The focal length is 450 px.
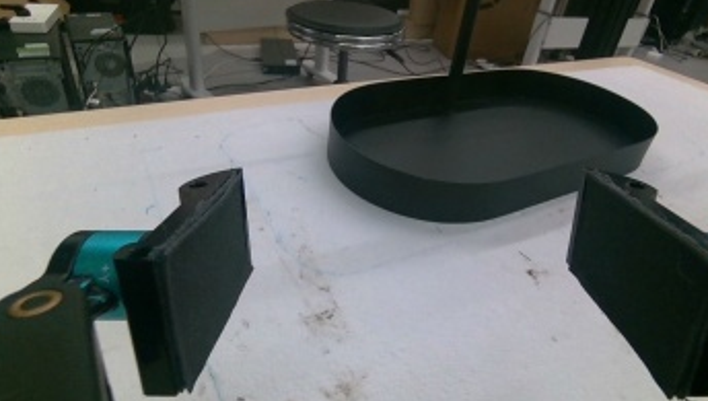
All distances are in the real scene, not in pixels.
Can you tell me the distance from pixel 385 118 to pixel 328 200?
0.415 ft

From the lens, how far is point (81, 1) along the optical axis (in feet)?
7.467

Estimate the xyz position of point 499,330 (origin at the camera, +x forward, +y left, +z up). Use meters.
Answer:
(0.213, -0.070, -0.062)

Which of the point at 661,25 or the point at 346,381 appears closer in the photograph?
the point at 346,381

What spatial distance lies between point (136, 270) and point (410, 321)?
163 millimetres

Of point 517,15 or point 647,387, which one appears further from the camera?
point 517,15

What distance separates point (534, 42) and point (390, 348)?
2.272 m

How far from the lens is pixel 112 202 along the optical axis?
10.40 inches

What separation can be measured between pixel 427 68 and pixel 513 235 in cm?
236.0

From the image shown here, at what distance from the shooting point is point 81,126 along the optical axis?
0.332 m

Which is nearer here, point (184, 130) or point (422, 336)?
point (422, 336)

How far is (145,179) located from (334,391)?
18.5 cm

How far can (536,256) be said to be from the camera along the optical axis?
0.258 meters

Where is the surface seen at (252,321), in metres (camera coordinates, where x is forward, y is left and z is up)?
(0.205, 0.046, -0.055)

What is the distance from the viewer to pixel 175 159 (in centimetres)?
30.8

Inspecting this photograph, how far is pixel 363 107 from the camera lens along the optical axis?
366mm

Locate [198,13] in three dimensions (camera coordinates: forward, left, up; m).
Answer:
(1.700, 0.589, 0.713)

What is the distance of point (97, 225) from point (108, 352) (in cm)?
8.8

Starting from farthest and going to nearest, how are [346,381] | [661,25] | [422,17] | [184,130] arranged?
[661,25], [422,17], [184,130], [346,381]

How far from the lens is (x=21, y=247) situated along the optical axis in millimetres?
230

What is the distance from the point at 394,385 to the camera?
185 millimetres

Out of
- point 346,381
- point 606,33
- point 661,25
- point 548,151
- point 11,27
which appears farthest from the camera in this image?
point 661,25

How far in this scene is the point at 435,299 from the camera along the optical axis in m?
0.225
